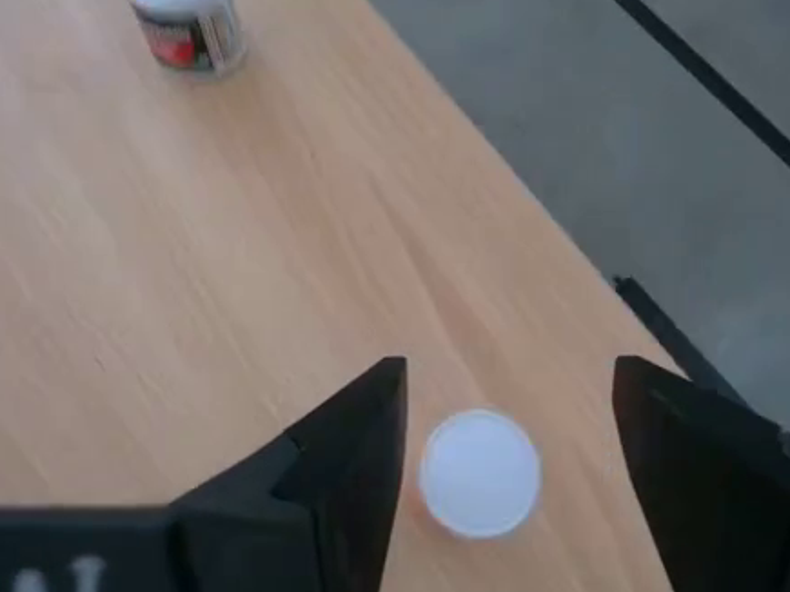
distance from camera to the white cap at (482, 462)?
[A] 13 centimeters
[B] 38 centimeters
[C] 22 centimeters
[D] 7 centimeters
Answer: A
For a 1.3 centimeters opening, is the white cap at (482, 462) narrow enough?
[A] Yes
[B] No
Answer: B
